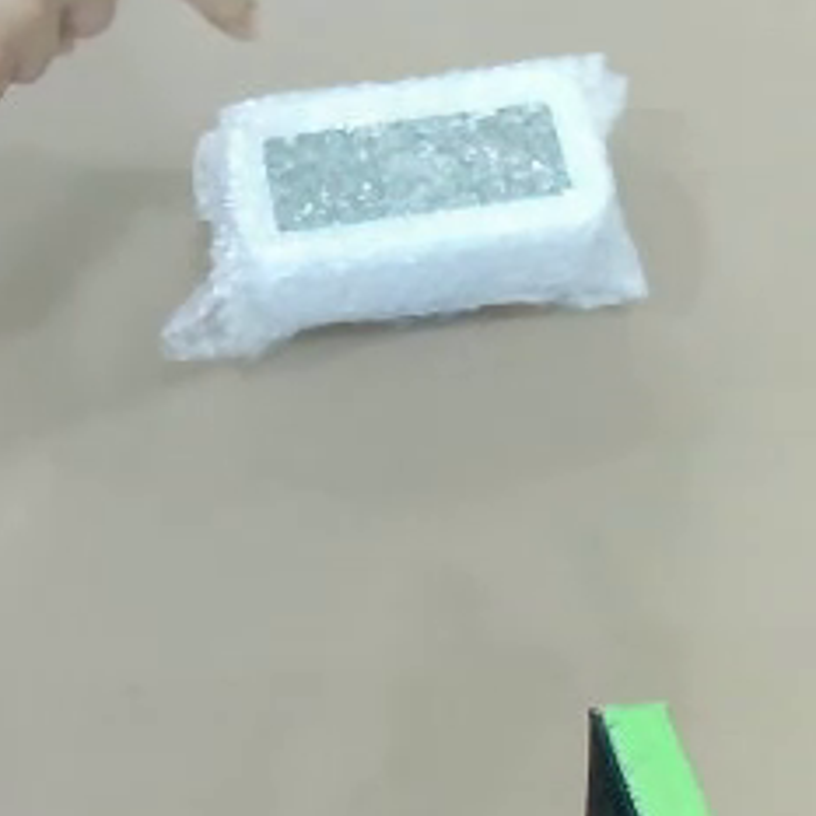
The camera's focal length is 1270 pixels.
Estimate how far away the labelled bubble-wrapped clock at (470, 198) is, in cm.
46.6
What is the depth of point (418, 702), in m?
0.435
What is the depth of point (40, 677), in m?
0.453
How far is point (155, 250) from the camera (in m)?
0.513
